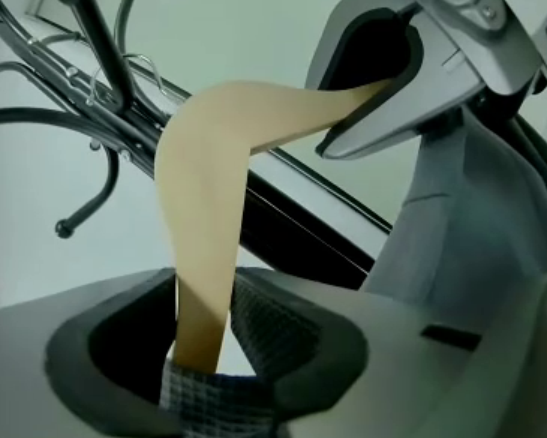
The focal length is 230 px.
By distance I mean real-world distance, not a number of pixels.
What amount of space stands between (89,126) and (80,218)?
97 mm

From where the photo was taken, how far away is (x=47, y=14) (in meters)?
0.381

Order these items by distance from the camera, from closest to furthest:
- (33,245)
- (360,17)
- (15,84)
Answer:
(360,17)
(15,84)
(33,245)

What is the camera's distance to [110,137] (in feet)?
0.467

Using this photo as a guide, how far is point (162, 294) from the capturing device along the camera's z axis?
9.8cm

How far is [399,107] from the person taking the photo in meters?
0.111

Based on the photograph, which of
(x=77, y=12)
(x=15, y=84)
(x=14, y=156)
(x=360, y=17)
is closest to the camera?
(x=77, y=12)

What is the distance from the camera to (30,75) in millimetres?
119

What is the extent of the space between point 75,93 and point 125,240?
0.560m

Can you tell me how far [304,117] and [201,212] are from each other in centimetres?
8.4

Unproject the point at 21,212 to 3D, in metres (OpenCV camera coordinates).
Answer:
(-1.141, 0.053, 0.651)

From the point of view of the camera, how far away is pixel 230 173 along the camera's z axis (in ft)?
0.374

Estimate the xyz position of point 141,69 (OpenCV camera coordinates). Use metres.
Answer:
(-0.388, -0.454, 0.508)

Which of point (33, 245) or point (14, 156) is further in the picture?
point (33, 245)

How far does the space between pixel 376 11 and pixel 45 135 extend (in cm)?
92.2

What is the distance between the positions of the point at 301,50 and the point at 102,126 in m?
0.537

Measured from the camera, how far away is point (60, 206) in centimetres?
58.9

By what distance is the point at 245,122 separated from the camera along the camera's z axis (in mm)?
117

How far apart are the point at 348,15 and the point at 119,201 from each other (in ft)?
2.108

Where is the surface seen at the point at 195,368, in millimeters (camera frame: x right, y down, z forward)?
(-37, 85, 116)

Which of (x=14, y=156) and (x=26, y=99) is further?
(x=14, y=156)

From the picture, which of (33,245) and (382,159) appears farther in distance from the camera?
(33,245)

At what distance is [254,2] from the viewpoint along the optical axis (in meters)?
0.427
